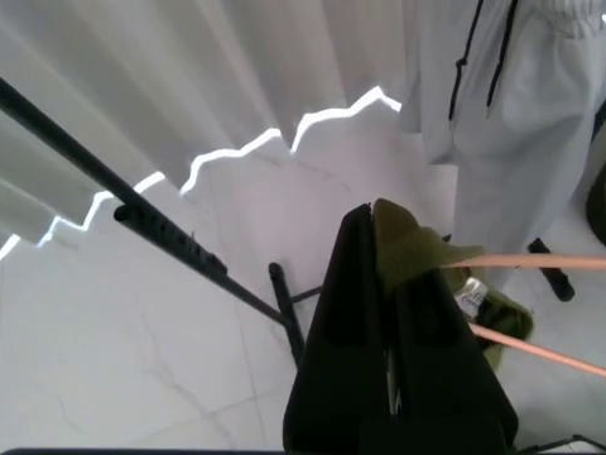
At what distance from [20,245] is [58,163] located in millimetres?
425

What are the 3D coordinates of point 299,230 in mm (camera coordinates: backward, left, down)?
(-1300, 7, 10)

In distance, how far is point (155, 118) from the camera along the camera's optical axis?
1.27 m

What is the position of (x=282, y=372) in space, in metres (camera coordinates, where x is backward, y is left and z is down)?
(-1.129, 0.055, 0.397)

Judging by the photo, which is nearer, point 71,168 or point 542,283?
point 542,283

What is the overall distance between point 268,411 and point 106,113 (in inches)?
36.01

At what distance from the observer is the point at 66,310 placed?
139.2cm

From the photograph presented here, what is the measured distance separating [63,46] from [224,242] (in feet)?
2.17

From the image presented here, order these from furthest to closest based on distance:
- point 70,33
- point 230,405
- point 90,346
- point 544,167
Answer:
1. point 90,346
2. point 230,405
3. point 70,33
4. point 544,167

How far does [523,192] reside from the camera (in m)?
0.49

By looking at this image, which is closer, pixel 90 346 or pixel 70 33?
pixel 70 33

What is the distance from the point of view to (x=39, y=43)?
95.7 cm

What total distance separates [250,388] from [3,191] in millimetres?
960

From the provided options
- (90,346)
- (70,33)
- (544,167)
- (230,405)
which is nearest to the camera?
(544,167)

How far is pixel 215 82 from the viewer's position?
1.21 metres

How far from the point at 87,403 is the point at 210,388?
1.250 ft

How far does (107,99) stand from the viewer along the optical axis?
113.4 cm

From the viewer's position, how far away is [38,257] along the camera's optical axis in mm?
1513

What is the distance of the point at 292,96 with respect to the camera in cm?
133.6

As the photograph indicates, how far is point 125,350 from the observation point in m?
1.28

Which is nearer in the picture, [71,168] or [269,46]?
[269,46]

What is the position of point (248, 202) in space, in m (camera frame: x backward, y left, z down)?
(-1.394, 0.180, -0.083)

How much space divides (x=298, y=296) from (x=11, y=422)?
929 mm
